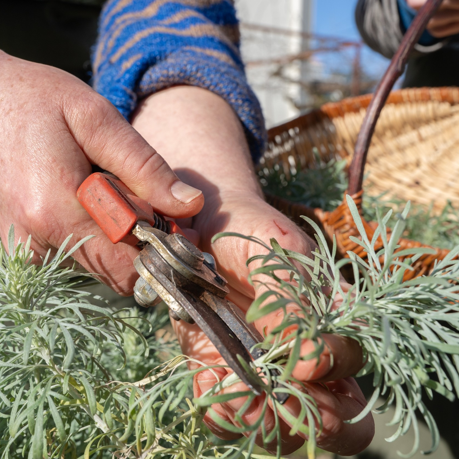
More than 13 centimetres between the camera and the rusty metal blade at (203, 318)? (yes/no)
Yes.

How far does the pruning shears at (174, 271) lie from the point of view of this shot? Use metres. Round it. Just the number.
0.27

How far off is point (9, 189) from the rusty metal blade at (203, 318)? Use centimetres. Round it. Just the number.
14

